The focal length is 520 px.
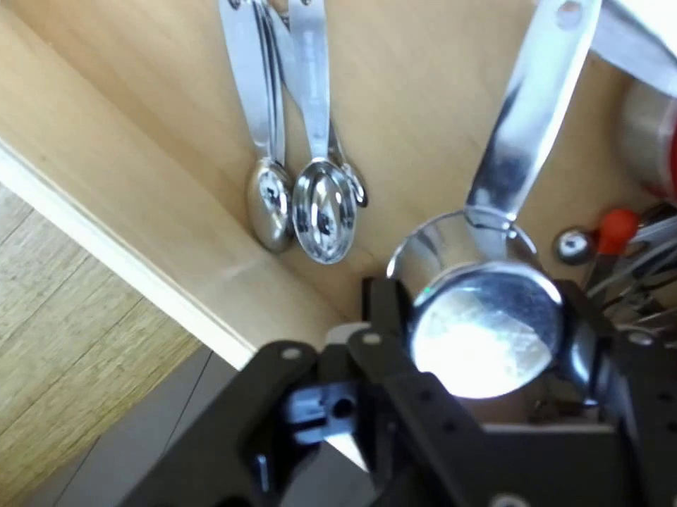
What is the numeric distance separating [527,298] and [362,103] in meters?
0.138

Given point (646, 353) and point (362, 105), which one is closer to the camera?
point (646, 353)

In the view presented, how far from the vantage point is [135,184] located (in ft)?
0.719

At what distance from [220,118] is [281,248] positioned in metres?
0.071

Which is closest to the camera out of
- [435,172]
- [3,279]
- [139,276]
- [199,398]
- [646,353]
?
[646,353]

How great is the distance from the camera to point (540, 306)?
147 millimetres

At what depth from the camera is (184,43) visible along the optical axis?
240 millimetres

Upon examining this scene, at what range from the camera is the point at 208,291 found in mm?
205

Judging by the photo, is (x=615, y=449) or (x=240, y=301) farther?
(x=240, y=301)

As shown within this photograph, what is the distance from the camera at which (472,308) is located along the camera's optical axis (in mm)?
147

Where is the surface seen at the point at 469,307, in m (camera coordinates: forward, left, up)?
(0.147, -0.038, -0.016)

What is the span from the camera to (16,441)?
1.371 meters

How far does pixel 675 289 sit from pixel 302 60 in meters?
0.231

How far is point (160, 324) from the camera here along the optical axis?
4.029 feet

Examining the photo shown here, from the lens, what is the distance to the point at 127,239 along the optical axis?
0.188 meters

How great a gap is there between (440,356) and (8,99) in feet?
0.566

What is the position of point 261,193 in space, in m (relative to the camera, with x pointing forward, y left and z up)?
(0.260, 0.038, 0.030)

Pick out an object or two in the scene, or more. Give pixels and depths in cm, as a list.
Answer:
- metal measuring cup (486,338): 15.0 cm
